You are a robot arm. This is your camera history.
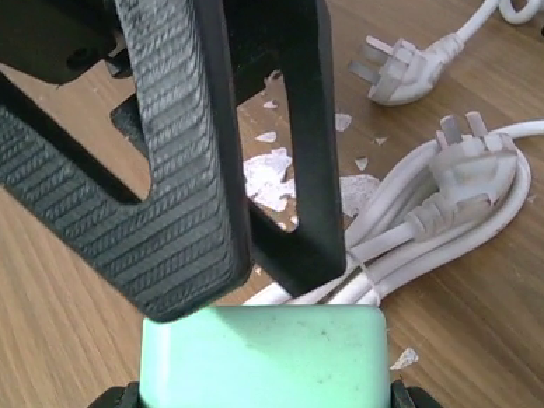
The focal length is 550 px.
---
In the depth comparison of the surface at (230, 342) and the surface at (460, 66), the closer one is the surface at (230, 342).
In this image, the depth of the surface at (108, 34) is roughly 12.9 centimeters.
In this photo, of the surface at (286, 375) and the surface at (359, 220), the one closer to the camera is the surface at (286, 375).
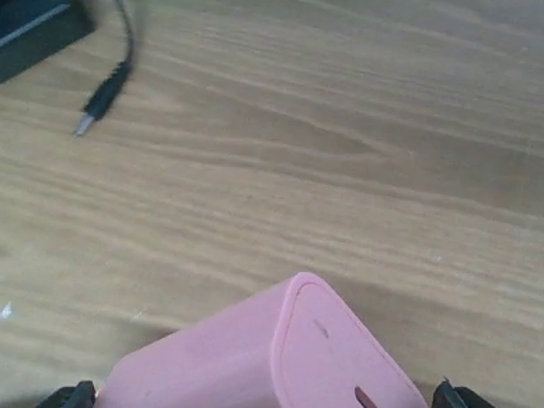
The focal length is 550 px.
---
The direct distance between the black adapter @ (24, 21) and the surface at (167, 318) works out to 12.7 centimeters.
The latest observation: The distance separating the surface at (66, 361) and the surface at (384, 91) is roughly 16.9 centimeters.
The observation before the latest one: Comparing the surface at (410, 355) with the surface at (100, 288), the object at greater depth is the surface at (100, 288).
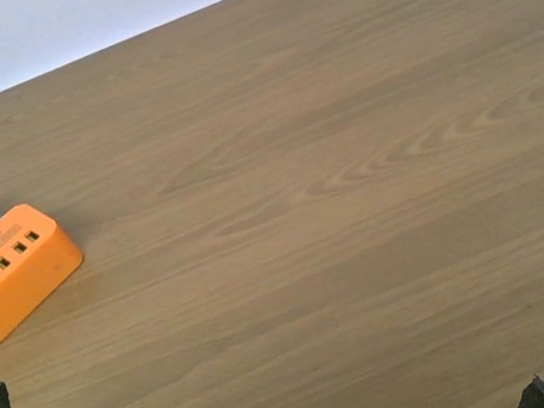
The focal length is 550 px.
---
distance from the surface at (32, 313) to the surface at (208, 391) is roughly 12.9 centimeters
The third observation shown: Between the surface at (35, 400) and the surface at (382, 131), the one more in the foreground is the surface at (35, 400).
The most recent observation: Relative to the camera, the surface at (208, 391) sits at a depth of 25.3 centimeters.
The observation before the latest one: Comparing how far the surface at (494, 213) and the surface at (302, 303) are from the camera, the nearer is the surface at (302, 303).
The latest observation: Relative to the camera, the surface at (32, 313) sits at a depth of 31.6 centimeters.
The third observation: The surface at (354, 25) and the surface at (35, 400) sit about 35.3 centimeters from each other.
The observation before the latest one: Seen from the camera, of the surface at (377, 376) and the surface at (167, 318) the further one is the surface at (167, 318).
